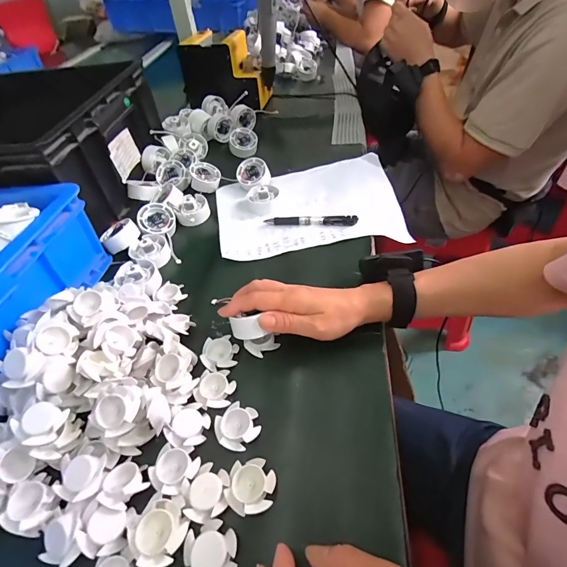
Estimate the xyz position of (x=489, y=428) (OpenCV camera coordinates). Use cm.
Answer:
(29.1, 20.4, 49.4)

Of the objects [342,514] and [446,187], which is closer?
[342,514]

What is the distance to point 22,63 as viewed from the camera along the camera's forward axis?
4.157ft

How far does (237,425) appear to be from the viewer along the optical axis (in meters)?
0.328

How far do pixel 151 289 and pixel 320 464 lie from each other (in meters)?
0.296

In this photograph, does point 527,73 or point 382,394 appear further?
point 527,73

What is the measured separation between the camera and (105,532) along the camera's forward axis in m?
0.271

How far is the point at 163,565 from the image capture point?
0.252m

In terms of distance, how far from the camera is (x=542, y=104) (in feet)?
1.905

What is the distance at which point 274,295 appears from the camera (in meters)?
0.357

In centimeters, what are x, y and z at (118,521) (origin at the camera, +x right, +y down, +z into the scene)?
(-13.1, 18.8, 27.7)

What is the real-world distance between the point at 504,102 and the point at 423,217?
27.8 centimetres

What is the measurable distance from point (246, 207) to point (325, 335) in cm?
29.7

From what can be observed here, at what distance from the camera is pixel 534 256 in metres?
0.341

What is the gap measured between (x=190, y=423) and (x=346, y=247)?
0.974ft

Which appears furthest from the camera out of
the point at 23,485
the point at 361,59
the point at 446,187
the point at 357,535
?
the point at 361,59

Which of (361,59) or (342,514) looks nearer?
(342,514)

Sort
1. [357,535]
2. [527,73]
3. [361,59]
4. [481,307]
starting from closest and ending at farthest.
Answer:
[357,535]
[481,307]
[527,73]
[361,59]

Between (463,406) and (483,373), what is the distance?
4.80 inches

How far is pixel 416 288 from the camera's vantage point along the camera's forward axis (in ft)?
1.193

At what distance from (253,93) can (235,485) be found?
0.796m

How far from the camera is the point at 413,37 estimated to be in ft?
2.212

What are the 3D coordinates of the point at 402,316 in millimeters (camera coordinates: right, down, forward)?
(125, 35, 368)
